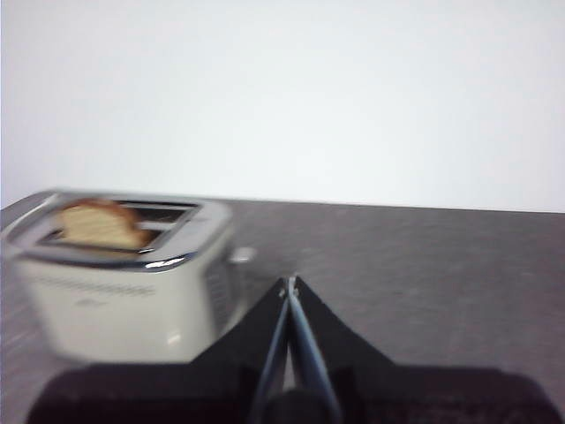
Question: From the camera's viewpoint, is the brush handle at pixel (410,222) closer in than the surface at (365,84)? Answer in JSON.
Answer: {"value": null}

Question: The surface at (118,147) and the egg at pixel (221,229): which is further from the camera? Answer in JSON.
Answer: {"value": null}

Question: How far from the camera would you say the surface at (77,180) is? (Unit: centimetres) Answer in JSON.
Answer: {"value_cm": 105.2}

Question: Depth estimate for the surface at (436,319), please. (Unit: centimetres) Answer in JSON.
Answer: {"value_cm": 53.9}

